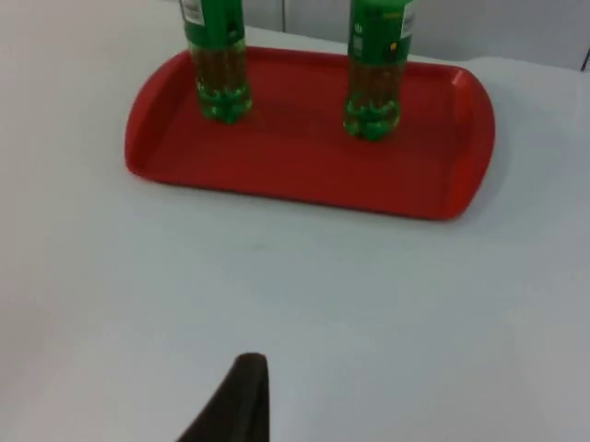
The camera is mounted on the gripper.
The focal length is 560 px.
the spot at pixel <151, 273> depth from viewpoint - 497 millimetres
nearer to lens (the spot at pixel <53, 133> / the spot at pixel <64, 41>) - the spot at pixel <53, 133>
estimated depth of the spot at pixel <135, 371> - 433 millimetres
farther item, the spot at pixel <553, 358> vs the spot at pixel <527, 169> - the spot at pixel <527, 169>
